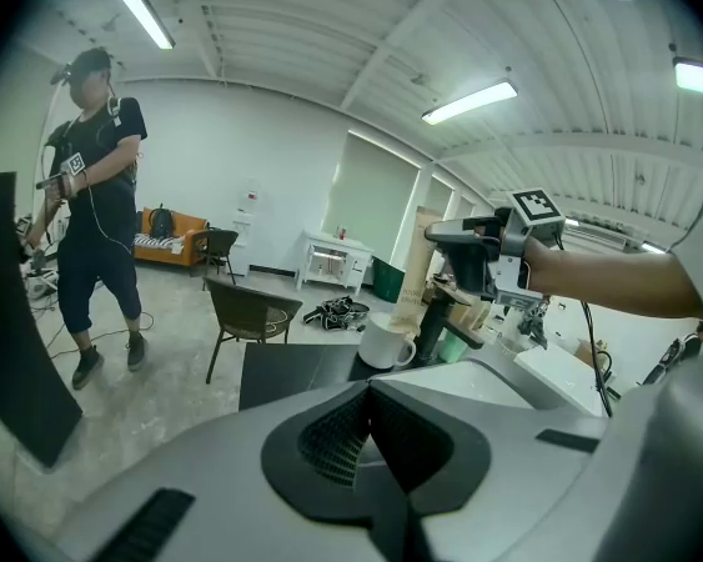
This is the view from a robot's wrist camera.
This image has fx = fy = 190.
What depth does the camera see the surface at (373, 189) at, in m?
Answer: 3.103 meters
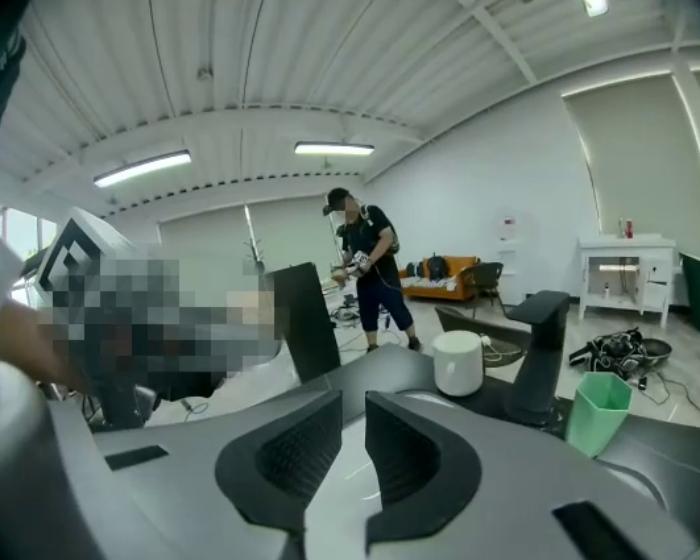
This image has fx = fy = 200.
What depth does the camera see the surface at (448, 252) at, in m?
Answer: 3.147 meters
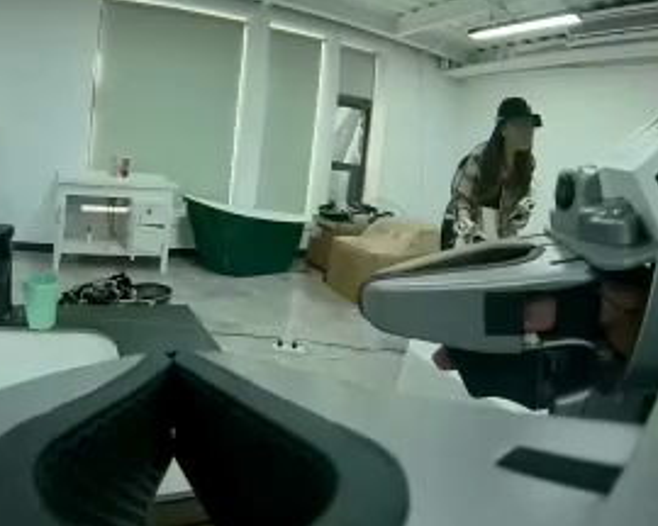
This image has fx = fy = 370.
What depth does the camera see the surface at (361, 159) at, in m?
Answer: 4.818 meters
